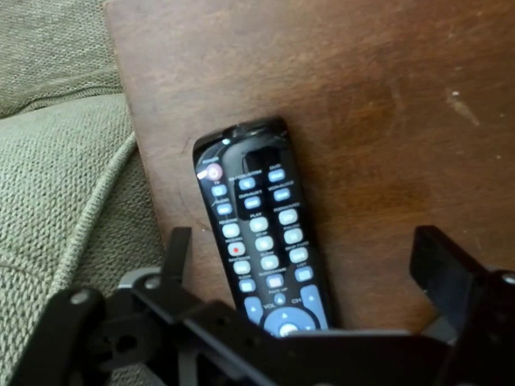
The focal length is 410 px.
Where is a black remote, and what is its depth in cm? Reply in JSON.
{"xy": [245, 168], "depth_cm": 20.5}
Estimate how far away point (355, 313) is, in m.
0.23
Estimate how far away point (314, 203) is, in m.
0.22
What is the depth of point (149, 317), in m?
0.11
